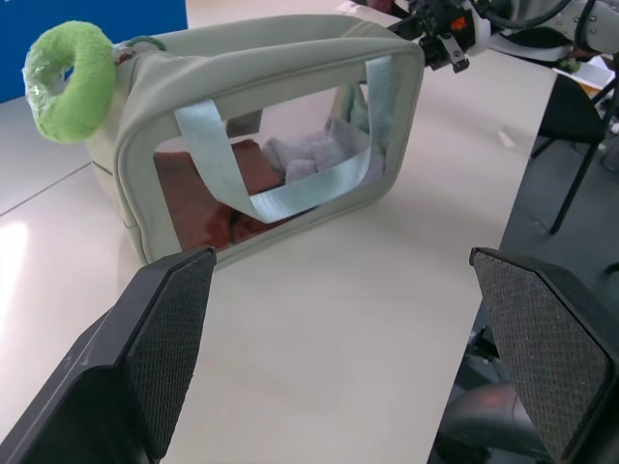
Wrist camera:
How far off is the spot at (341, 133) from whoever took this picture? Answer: 0.322 metres
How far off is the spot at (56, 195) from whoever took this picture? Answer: 0.334 metres
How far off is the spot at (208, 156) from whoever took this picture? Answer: 0.220 metres
